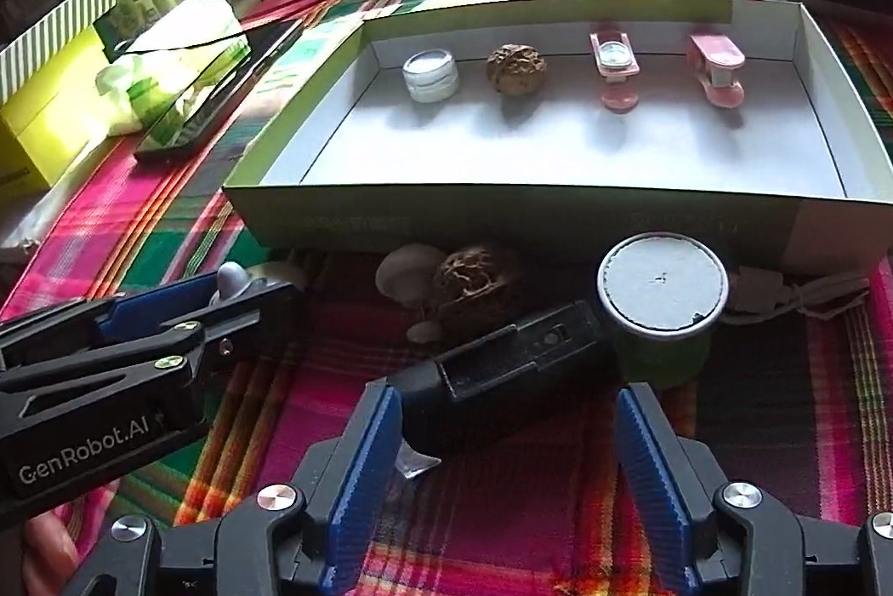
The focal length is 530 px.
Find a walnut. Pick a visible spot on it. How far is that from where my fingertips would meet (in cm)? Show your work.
Where the fingertips would meet: at (507, 407), depth ≈ 12.9 cm
Walnut: at (518, 70), depth ≈ 22.7 cm
Forward = object depth − fingertip depth = 22.7 − 12.9 = 9.8 cm
Right of the fingertips ≈ 0.6 cm
Down from the fingertips ≈ -12.4 cm
Distance = √(forward² + right² + down²) = √(9.8² + 0.6² + (-12.4)²) = 15.8 cm
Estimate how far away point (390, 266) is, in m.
0.162
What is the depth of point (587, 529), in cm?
12.0
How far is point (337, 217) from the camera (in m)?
0.179
